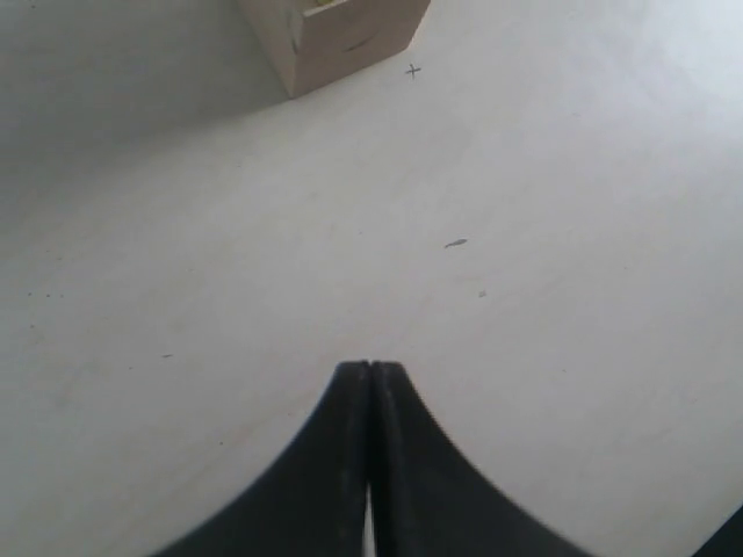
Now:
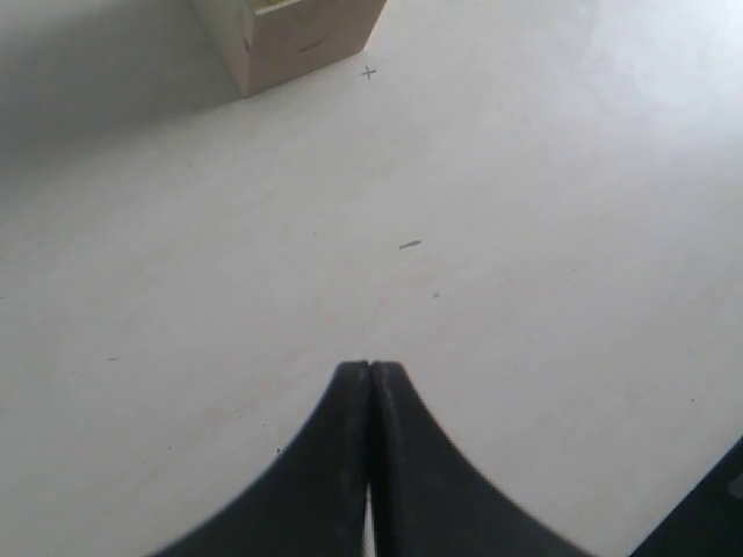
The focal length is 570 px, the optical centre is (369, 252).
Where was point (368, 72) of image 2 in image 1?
[413, 70]
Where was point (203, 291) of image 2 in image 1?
[251, 289]
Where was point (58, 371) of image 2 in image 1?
[114, 366]
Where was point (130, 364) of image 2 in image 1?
[182, 360]
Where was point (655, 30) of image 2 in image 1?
[708, 22]
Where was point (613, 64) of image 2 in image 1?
[664, 57]
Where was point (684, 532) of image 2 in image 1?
out of view
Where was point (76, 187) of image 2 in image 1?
[130, 188]
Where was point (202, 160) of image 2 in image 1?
[250, 161]
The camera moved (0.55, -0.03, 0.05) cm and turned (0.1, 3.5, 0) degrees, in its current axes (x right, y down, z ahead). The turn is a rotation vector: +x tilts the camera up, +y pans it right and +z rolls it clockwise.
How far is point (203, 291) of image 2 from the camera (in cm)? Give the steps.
Match in image 1: (251, 289)
Lens distortion: small
With the camera's turn undone = (251, 289) rotated by (-0.1, -3.5, 0) degrees = (214, 291)
Parallax in x = 214 - 203 = 11 px
Pixels from centre = 214 - 369 = -155 px
Depth = (focal length · move right - pixels from centre · move ahead) / parallax = (570 · 0.55 - (-155) · 0.05) / 11 = (313.5 - (-7.75)) / 11 = 321.25 / 11 = 29.2 cm
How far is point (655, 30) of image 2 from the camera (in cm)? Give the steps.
Match in image 1: (708, 22)
Lens distortion: small
With the camera's turn undone = (708, 22) rotated by (-0.1, -3.5, 0) degrees = (662, 31)
Parallax in x = 662 - 655 = 7 px, too small to triangulate
Depth by eye ≈ 40.4 cm
